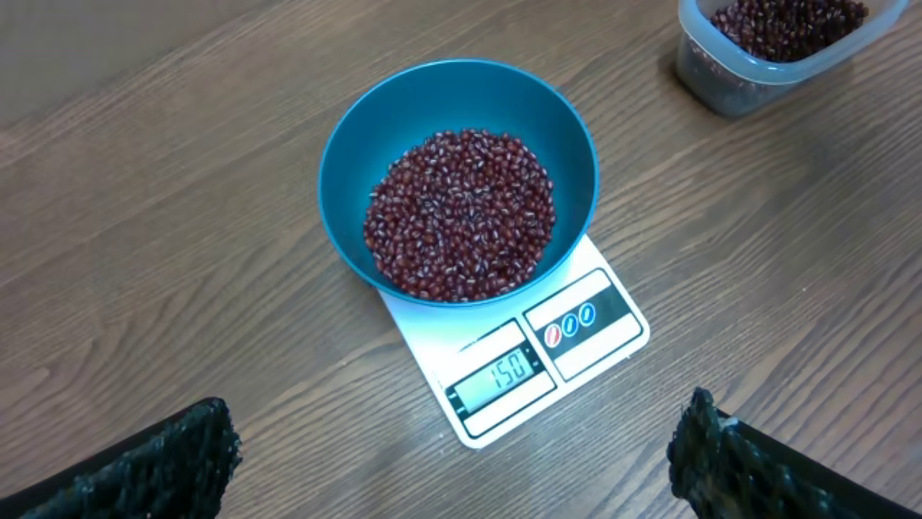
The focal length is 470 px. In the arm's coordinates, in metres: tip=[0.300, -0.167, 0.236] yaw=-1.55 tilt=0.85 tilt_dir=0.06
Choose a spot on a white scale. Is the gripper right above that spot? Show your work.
White scale: at (507, 353)
Going straight down, the gripper lands at: (478, 445)
Offset right in the image ≈ 0.021 m
Offset up in the image ≈ 0.059 m
Image right, in the arm's axes = (cos(yaw), sin(yaw)) = (cos(-1.55), sin(-1.55)) = (0.021, -1.000)
Image up, in the arm's axes = (-sin(yaw), cos(yaw)) = (1.000, 0.021)
Move = offset right · image right + offset up · image up = 0.021 · (0.021, -1.000) + 0.059 · (1.000, 0.021) = (0.059, -0.020) m
New position = tip + move = (0.300, -0.167) + (0.059, -0.020) = (0.359, -0.187) m
Distance to move = √(0.059² + (-0.020)²) = 0.062 m
Lined up (within 0.02 m)? 0.062 ≥ 0.02, so no
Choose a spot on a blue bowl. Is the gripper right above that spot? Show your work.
Blue bowl: at (453, 94)
Going straight down, the gripper lands at: (478, 445)
Offset right in the image ≈ -0.014 m
Offset up in the image ≈ 0.227 m
Image right, in the arm's axes = (cos(yaw), sin(yaw)) = (cos(-1.55), sin(-1.55)) = (0.021, -1.000)
Image up, in the arm's axes = (-sin(yaw), cos(yaw)) = (1.000, 0.021)
Move = offset right · image right + offset up · image up = -0.014 · (0.021, -1.000) + 0.227 · (1.000, 0.021) = (0.227, 0.019) m
New position = tip + move = (0.300, -0.167) + (0.227, 0.019) = (0.527, -0.148) m
Distance to move = √(0.227² + 0.019²) = 0.228 m
Lined up (within 0.02 m)? 0.228 ≥ 0.02, so no
